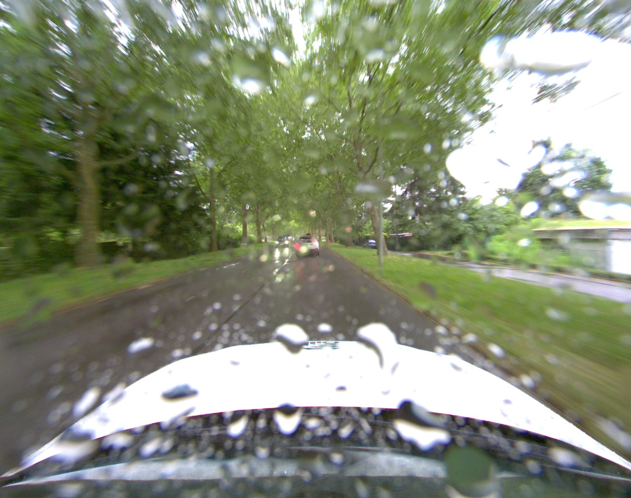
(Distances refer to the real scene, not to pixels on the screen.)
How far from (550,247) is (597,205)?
920 inches

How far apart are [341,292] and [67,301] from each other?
257 inches

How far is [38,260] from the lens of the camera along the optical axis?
14.9 m

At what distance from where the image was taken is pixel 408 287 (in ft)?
24.8

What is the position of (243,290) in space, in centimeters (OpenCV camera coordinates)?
(-204, 115, 809)

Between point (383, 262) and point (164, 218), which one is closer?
point (383, 262)

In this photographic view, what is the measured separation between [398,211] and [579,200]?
24.3m

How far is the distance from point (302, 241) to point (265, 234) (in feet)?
162

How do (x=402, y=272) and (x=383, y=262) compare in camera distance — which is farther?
(x=383, y=262)

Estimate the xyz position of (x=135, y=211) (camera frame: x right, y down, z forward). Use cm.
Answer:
(-1347, -278, 2099)

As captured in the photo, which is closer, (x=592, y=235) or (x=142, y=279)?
(x=142, y=279)

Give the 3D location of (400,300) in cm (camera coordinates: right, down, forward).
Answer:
(198, 118, 677)

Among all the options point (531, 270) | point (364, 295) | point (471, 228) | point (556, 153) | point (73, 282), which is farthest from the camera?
point (556, 153)

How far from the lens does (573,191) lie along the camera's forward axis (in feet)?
111

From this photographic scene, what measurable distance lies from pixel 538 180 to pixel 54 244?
50.8 meters

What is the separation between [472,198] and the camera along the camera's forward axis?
29.9 metres

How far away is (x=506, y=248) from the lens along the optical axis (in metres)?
19.4

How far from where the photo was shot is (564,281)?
33.9 feet

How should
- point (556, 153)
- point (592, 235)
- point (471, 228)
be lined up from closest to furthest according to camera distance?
1. point (592, 235)
2. point (471, 228)
3. point (556, 153)

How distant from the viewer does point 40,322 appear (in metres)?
5.60

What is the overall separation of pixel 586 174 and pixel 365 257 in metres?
34.0

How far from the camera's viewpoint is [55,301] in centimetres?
638

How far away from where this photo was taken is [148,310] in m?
6.15
